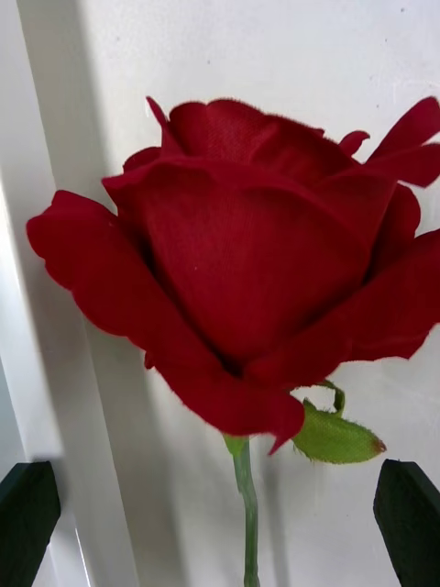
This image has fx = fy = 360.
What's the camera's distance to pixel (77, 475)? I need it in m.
0.107 m.

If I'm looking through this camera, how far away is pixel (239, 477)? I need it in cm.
13.2 cm.

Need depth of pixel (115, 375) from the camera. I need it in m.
0.139 m.

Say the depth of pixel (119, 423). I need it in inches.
5.6 in.

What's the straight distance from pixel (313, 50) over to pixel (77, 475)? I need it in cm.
15.1 cm.

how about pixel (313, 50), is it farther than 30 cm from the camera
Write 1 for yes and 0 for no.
0

